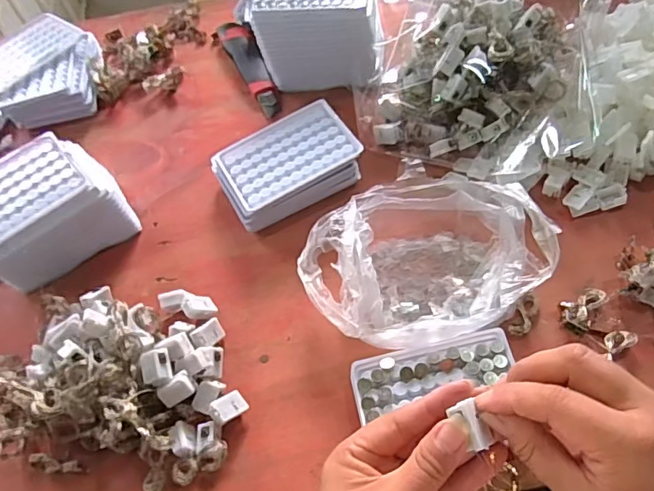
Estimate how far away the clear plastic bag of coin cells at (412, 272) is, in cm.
46.3
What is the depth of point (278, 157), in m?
0.52
